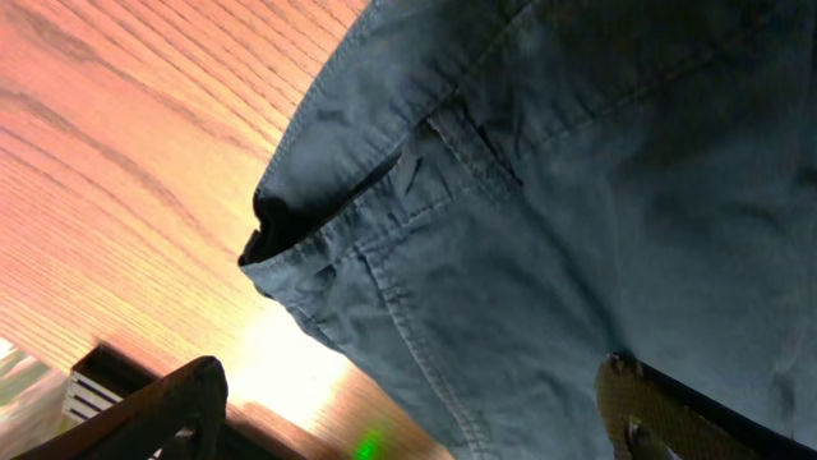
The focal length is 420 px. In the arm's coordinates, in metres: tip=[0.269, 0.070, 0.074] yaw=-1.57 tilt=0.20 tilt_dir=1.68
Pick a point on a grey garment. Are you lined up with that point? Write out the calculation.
Grey garment: pixel (538, 192)
Where the gripper would land: (452, 217)
Offset right in the picture ≈ 0.032 m
Offset up in the picture ≈ 0.015 m
Picture right, in the arm's axes = (cos(yaw), sin(yaw)) = (cos(-1.57), sin(-1.57)) = (0.001, -1.000)
Picture up, in the arm's axes = (-sin(yaw), cos(yaw)) = (1.000, 0.001)
Move = offset right * picture right + offset up * picture up = 0.032 * (0.001, -1.000) + 0.015 * (1.000, 0.001) = (0.015, -0.032) m
New position = tip + move = (0.269, 0.070) + (0.015, -0.032) = (0.284, 0.038) m
Distance to move = sqrt(0.015^2 + (-0.032)^2) = 0.035 m
Lined up (within 0.02 m)? 0.035 >= 0.02, so no
